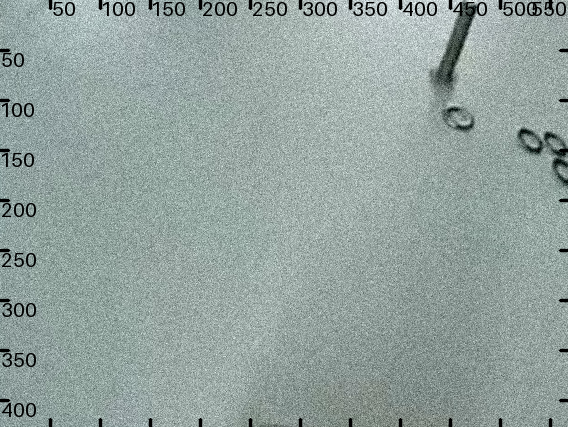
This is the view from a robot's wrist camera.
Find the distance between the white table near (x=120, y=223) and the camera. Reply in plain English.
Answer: Its depth is about 17.2 cm.
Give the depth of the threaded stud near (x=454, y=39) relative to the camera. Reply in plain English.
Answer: Maybe 19.1 cm.
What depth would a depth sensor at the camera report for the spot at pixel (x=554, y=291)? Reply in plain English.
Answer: I'd estimate 15.1 cm.
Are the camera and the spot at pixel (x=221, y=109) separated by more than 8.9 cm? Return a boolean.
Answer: True
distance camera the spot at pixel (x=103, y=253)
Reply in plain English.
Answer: That's 16.5 cm.
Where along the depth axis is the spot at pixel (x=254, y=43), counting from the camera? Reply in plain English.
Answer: About 23.9 cm.
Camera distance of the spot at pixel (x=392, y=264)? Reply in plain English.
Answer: Estimated at 15.8 cm.
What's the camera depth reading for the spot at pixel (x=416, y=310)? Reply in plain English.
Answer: The depth is 14.8 cm.
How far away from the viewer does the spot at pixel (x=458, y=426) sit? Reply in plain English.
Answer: Approximately 12.3 cm.
